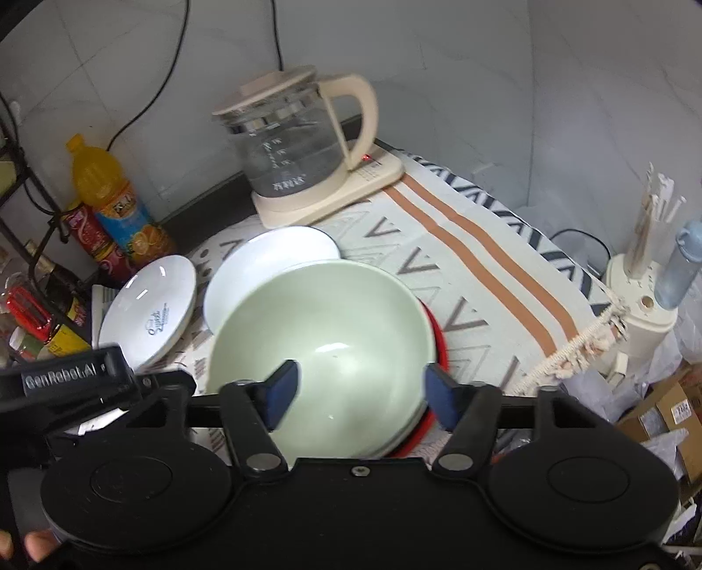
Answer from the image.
Operator: Need depth of pixel (624,280) from the camera.
Robot: 0.515 m
Operator: Work out how far the kettle near (298,145) is from pixel (379,213).
Robot: 0.137 m
Operator: Looking at this photo, would you say pixel (331,365) is nearer to the camera than the cloth near (482,272)? True or false?
Robot: True
